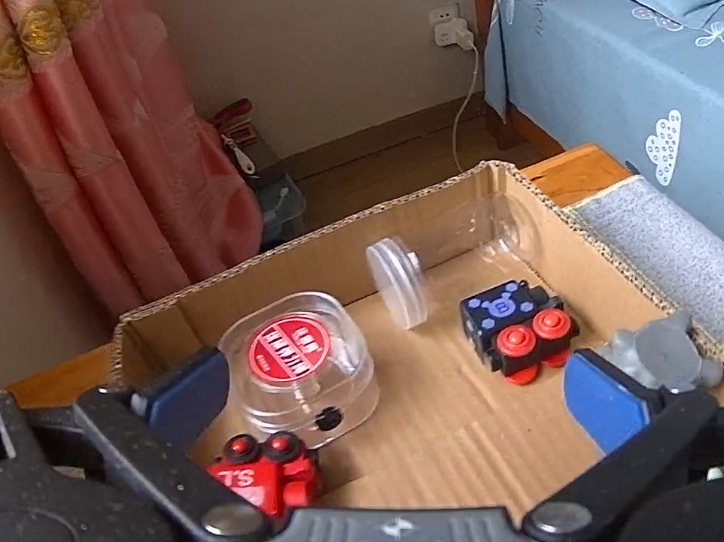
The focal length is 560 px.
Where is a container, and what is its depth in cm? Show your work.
Pixel: (300, 363)
Opposite edges: (237, 406), (364, 338)
Size in the image = √((364 - 237)² + (406 - 338)²) = 144 px
Physical size ≈ 7.3 cm
Depth = focal length · physical size / size in the image = 560 · 7.3 / 144 = 28.4 cm
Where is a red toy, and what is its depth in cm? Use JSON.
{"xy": [275, 475], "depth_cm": 23.2}
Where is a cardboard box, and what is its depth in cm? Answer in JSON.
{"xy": [451, 434], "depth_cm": 27.3}
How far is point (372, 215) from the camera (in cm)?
32.3
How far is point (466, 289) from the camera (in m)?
0.35
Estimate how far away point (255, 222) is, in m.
1.05
